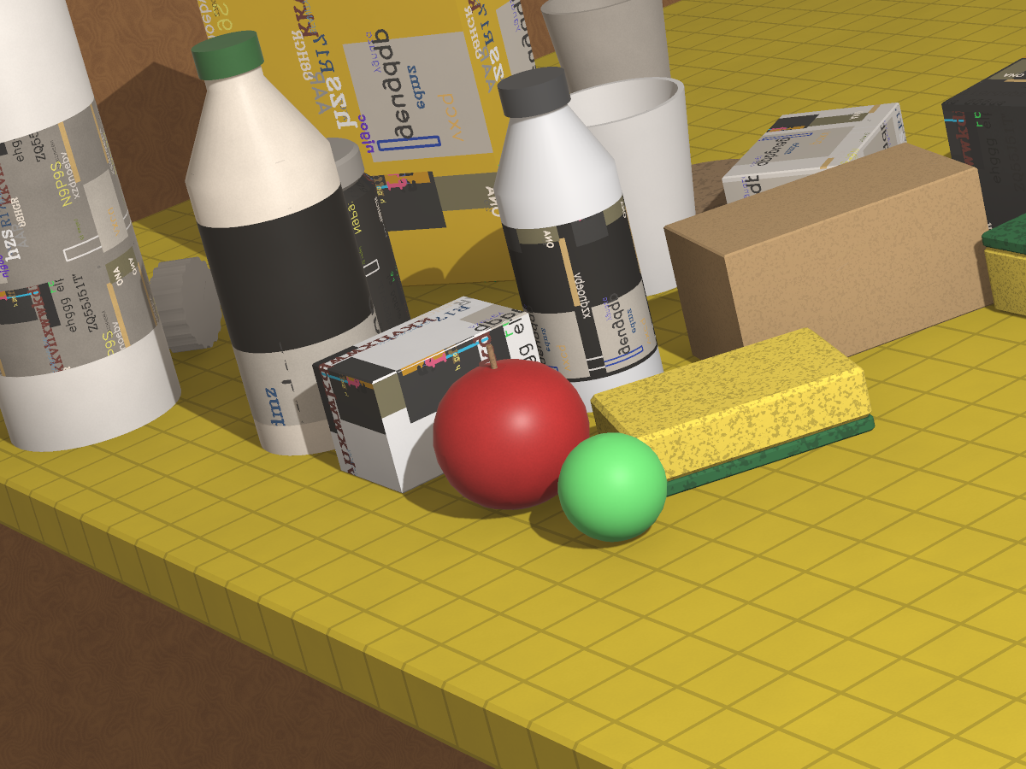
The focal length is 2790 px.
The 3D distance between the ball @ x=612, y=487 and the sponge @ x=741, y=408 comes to 8 cm.
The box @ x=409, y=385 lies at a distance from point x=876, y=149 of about 34 cm.
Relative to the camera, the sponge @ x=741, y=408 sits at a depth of 112 cm.
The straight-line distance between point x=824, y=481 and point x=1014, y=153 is 27 cm.
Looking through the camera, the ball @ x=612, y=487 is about 107 cm away.
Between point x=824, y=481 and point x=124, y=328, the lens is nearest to point x=824, y=481.
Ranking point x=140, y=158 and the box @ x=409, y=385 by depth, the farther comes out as point x=140, y=158.
